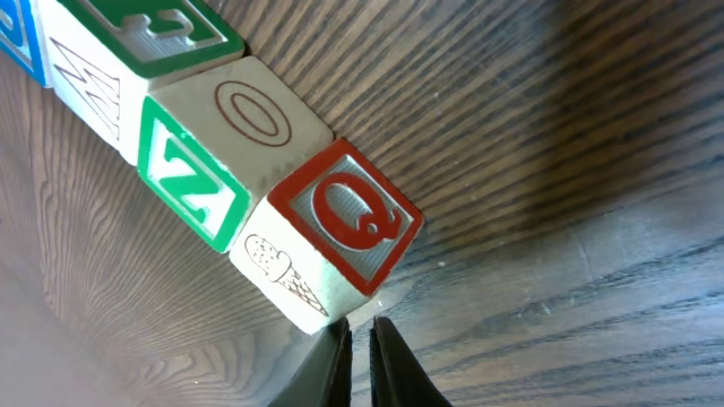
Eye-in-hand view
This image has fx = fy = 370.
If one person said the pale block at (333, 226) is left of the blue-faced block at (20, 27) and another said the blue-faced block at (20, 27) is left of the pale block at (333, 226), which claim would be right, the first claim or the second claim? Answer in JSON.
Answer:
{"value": "the second claim"}
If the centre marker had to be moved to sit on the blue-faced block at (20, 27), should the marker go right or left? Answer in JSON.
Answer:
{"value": "left"}
